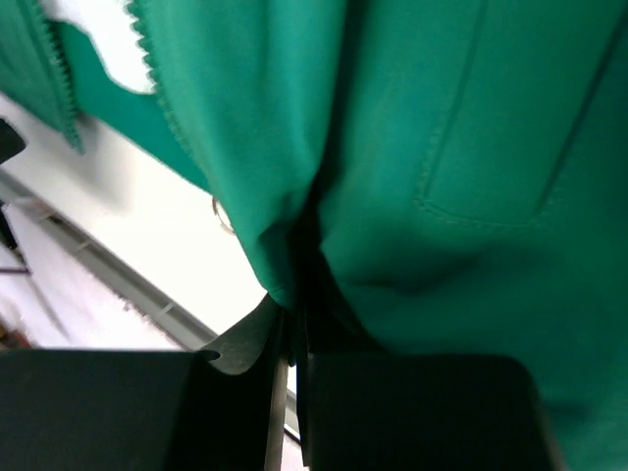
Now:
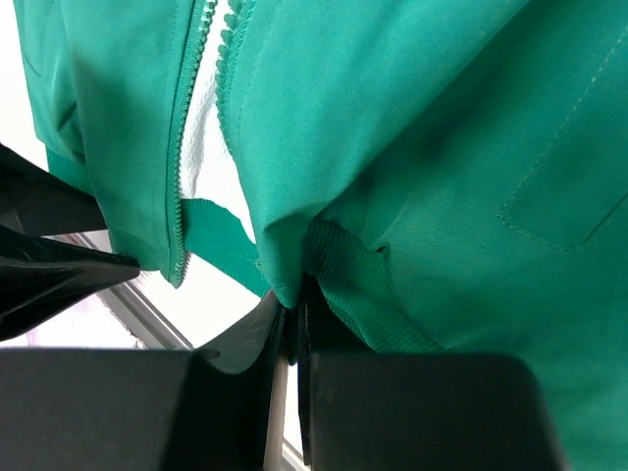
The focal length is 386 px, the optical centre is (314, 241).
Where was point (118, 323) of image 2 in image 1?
[104, 287]
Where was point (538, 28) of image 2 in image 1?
out of view
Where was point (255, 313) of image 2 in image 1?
on the gripper
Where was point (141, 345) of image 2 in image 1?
[131, 307]
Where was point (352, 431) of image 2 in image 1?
on the gripper
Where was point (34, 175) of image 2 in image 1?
out of view
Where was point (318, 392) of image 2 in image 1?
on the gripper
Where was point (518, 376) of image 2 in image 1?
on the gripper
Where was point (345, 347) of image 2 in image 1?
on the gripper
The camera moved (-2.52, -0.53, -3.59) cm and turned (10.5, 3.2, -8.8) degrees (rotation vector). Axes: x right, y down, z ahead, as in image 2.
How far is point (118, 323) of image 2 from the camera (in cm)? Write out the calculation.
In image 1: (104, 287)
Lens distortion: small
With the camera's turn undone = (104, 287) rotated by (-10.5, -3.2, 8.8) degrees = (57, 326)
Shift in x = 57 - 118 = -61 px
Pixels from centre = 57 - 314 = -257 px
Depth = (focal length · move right - pixels from centre · move ahead) / shift = (386 · (-2.52) - (-257) · (-3.59)) / (-61) = (-972.72 - 922.63) / (-61) = -1895.35 / (-61) = 31.1 cm
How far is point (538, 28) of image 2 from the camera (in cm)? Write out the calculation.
In image 1: out of view, so can't triangulate
Estimated depth ≈ 9.0 cm
